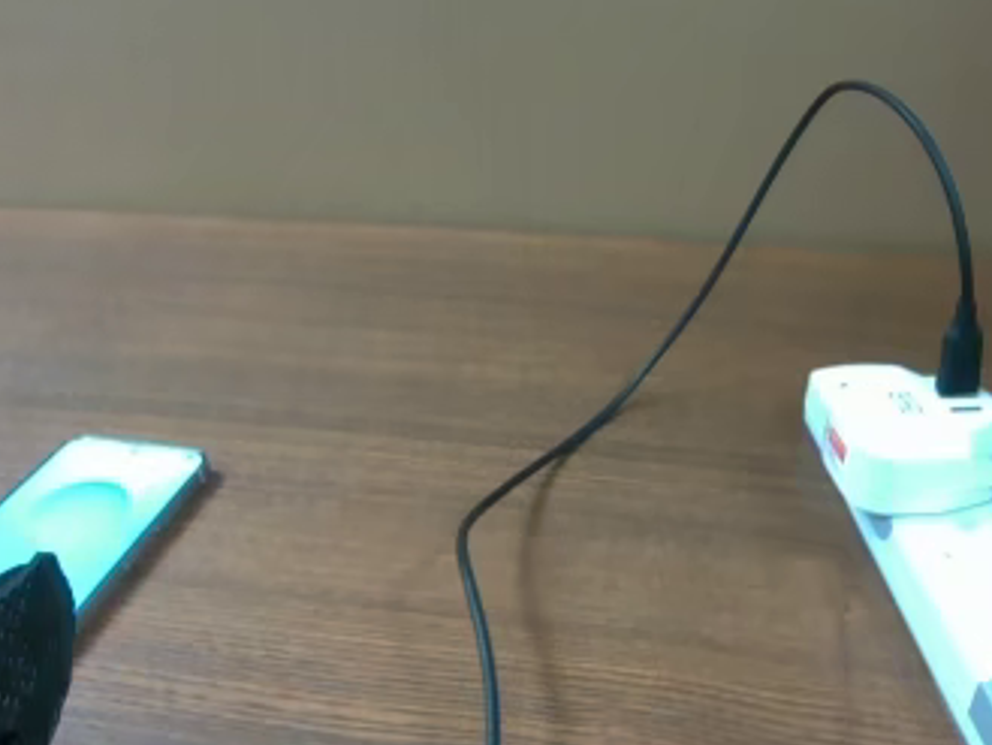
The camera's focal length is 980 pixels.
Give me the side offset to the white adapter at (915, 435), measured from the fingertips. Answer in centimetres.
right: 13.0 centimetres
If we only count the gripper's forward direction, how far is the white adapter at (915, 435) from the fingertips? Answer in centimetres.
~21.9 centimetres
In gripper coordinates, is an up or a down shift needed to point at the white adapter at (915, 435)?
down
